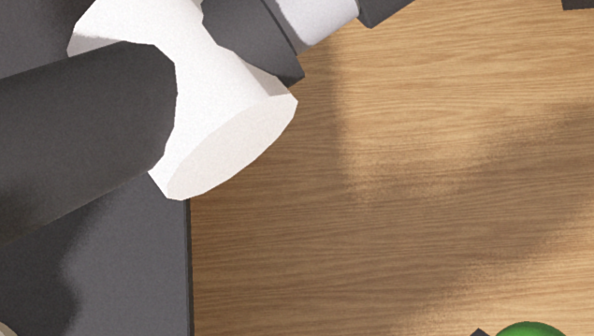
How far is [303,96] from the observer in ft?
4.588

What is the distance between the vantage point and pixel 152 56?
395 millimetres

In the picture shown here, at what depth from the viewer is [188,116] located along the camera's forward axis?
39.2 centimetres

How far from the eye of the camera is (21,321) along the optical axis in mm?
614

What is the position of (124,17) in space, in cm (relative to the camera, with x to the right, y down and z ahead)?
(-10.3, -9.0, 40.9)

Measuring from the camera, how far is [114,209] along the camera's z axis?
639 millimetres

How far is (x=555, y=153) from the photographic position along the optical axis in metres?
1.356

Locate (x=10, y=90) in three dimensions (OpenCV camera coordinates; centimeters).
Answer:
(-14.0, -3.8, 33.6)

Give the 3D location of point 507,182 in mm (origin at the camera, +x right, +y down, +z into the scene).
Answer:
(413, 29, 1342)

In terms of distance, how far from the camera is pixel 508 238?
131.4 centimetres

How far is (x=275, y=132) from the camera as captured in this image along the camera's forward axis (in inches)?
18.45

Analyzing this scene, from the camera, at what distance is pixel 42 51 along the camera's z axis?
0.682 m
